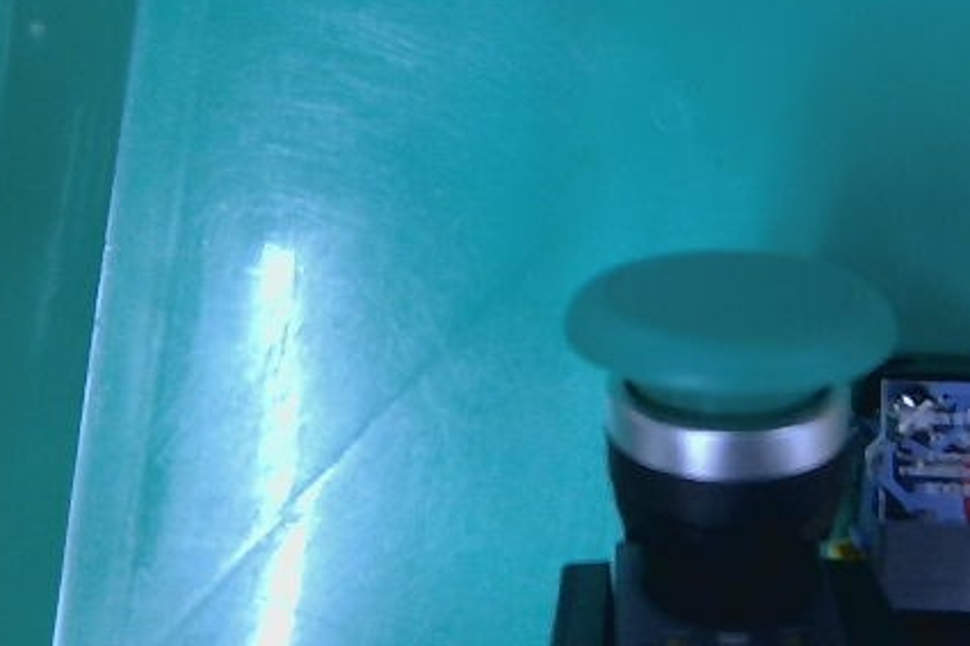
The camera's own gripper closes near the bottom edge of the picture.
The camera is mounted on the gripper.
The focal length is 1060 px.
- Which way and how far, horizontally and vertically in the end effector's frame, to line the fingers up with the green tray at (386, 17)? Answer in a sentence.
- To line the gripper up with the green tray at (386, 17) in its own frame, it should move 2.3 inches left and 3.7 inches up.
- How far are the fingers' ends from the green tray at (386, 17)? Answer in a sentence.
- The green tray lies roughly 4.8 inches from the fingertips.
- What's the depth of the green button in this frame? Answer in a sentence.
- The green button sits 5.1 inches from the camera.
